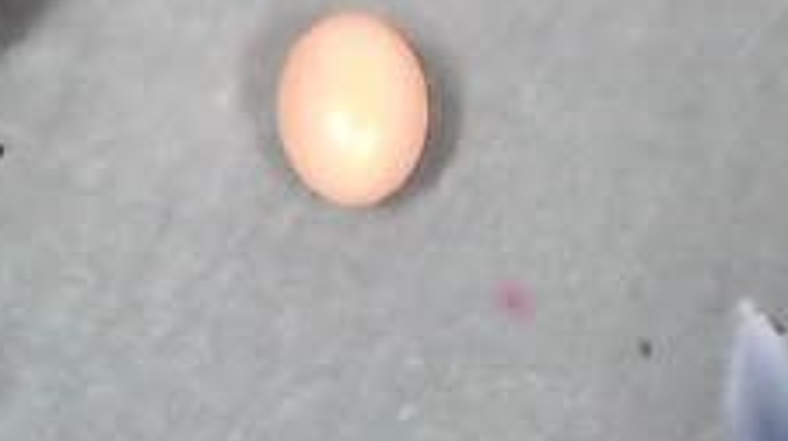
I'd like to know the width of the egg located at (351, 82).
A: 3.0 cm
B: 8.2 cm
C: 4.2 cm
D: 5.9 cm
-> C
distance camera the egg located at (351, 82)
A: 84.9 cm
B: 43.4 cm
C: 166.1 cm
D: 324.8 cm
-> B
